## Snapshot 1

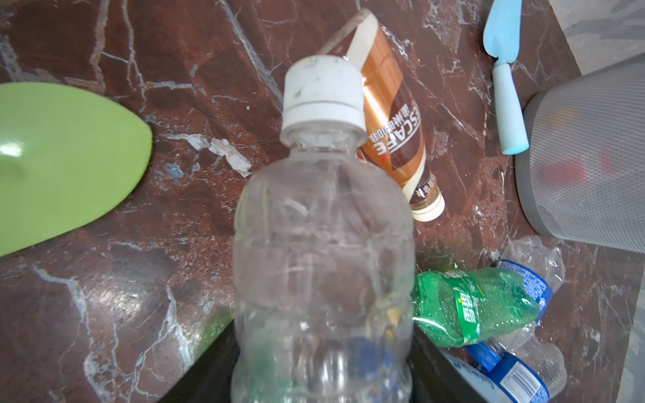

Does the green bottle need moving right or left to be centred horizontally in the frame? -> left
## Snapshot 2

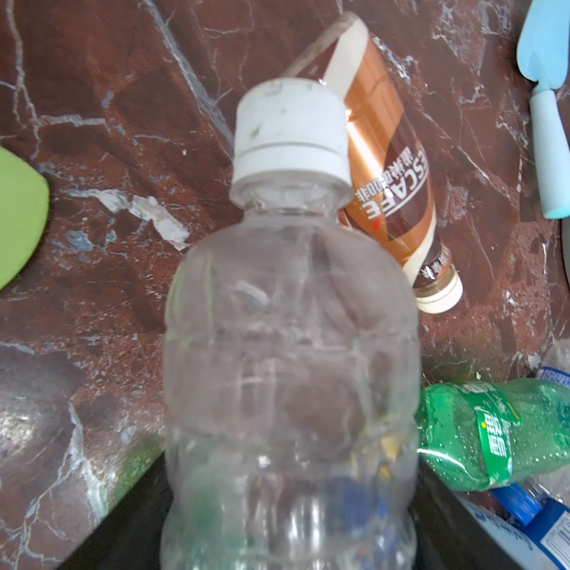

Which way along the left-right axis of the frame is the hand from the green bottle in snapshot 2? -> left
